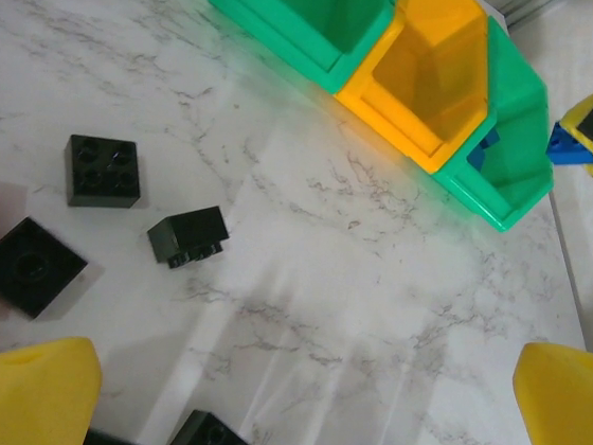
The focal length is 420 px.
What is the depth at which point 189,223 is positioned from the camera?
0.702 ft

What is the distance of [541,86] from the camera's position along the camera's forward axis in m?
0.466

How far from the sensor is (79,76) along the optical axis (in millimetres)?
232

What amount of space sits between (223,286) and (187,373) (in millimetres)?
53

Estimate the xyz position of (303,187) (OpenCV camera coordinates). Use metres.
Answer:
(0.005, -0.026, 0.312)

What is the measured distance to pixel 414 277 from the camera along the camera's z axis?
14.33 inches

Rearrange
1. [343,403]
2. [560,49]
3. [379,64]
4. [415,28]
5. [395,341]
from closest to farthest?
[343,403]
[395,341]
[379,64]
[415,28]
[560,49]

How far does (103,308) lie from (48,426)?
0.469 ft

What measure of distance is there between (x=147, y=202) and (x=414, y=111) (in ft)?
0.959

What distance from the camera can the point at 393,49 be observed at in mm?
434

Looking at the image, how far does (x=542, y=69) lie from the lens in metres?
0.678

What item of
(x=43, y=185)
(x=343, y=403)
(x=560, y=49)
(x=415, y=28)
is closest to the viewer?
(x=43, y=185)

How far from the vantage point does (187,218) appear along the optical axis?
21.4 centimetres

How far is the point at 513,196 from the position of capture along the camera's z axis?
1.403ft

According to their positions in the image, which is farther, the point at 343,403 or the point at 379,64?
the point at 379,64

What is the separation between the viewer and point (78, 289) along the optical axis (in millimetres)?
204

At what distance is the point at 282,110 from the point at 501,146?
0.286 metres

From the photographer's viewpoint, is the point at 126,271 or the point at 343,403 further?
the point at 343,403

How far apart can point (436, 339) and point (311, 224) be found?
0.527 ft

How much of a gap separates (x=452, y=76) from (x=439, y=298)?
21.6cm

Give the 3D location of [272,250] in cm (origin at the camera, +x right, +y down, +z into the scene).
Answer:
(-1.6, 1.9, 28.0)

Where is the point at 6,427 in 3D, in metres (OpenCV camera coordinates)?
(-0.045, 0.032, 0.064)
